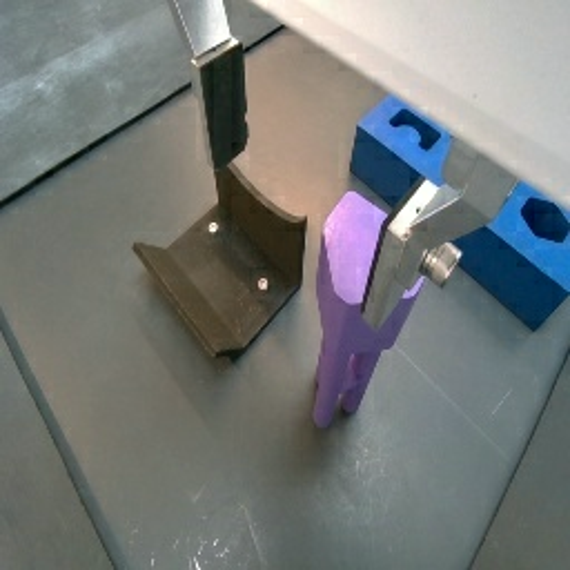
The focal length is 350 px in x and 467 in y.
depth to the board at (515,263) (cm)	30.8
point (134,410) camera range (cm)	29.0
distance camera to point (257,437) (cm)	28.1
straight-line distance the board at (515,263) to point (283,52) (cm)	39.2
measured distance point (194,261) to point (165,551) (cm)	19.0
